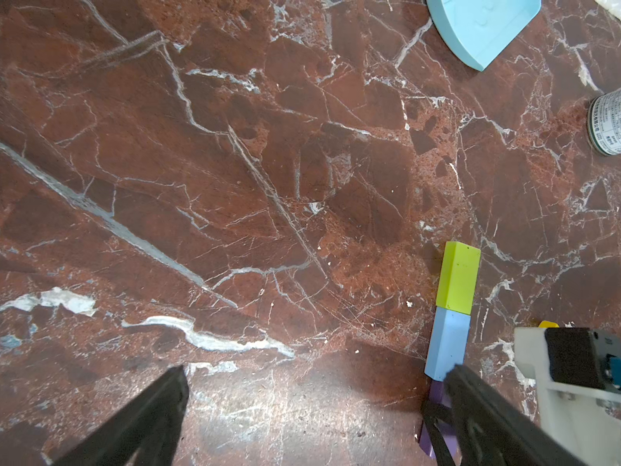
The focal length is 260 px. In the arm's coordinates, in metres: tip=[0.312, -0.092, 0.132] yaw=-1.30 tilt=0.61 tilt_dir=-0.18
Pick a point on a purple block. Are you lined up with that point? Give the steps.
Purple block: at (436, 395)
Spot straight below the gripper: (274, 310)
Gap right in the picture: about 0.146 m
Gap up in the picture: about -0.078 m
Picture right, in the arm's axes = (cos(yaw), sin(yaw)) = (cos(-1.30), sin(-1.30)) = (0.267, -0.964)
Picture up, in the arm's axes = (-sin(yaw), cos(yaw)) = (0.964, 0.267)
Move = gap right * picture right + gap up * picture up = 0.146 * (0.267, -0.964) + (-0.078) * (0.964, 0.267) = (-0.036, -0.162) m
Target = tip + move = (0.312, -0.092) + (-0.036, -0.162) = (0.276, -0.254) m
Distance to move = sqrt((-0.036)^2 + (-0.162)^2) = 0.166 m
Lined up (within 0.02 m)? 0.166 >= 0.02, so no
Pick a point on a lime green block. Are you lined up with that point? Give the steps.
Lime green block: at (457, 284)
Spot straight below the gripper: (274, 310)
Gap right in the picture: about 0.168 m
Gap up in the picture: about 0.016 m
Picture right, in the arm's axes = (cos(yaw), sin(yaw)) = (cos(-1.30), sin(-1.30)) = (0.267, -0.964)
Picture up, in the arm's axes = (-sin(yaw), cos(yaw)) = (0.964, 0.267)
Move = gap right * picture right + gap up * picture up = 0.168 * (0.267, -0.964) + 0.016 * (0.964, 0.267) = (0.060, -0.158) m
Target = tip + move = (0.312, -0.092) + (0.060, -0.158) = (0.372, -0.250) m
Distance to move = sqrt(0.060^2 + (-0.158)^2) = 0.169 m
Lined up (within 0.02 m)? 0.169 >= 0.02, so no
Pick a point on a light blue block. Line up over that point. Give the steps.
Light blue block: at (447, 348)
Spot straight below the gripper: (274, 310)
Gap right in the picture: about 0.156 m
Gap up in the picture: about -0.038 m
Picture right, in the arm's axes = (cos(yaw), sin(yaw)) = (cos(-1.30), sin(-1.30)) = (0.267, -0.964)
Picture up, in the arm's axes = (-sin(yaw), cos(yaw)) = (0.964, 0.267)
Move = gap right * picture right + gap up * picture up = 0.156 * (0.267, -0.964) + (-0.038) * (0.964, 0.267) = (0.005, -0.161) m
Target = tip + move = (0.312, -0.092) + (0.005, -0.161) = (0.317, -0.253) m
Distance to move = sqrt(0.005^2 + (-0.161)^2) = 0.161 m
Lined up already (within 0.02 m)? 0.161 >= 0.02, so no
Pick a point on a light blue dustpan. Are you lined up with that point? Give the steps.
Light blue dustpan: at (478, 26)
Spot straight below the gripper: (274, 310)
Gap right in the picture: about 0.214 m
Gap up in the picture: about 0.271 m
Picture right, in the arm's axes = (cos(yaw), sin(yaw)) = (cos(-1.30), sin(-1.30)) = (0.267, -0.964)
Picture up, in the arm's axes = (-sin(yaw), cos(yaw)) = (0.964, 0.267)
Move = gap right * picture right + gap up * picture up = 0.214 * (0.267, -0.964) + 0.271 * (0.964, 0.267) = (0.318, -0.134) m
Target = tip + move = (0.312, -0.092) + (0.318, -0.134) = (0.630, -0.226) m
Distance to move = sqrt(0.318^2 + (-0.134)^2) = 0.345 m
Lined up (within 0.02 m)? 0.345 >= 0.02, so no
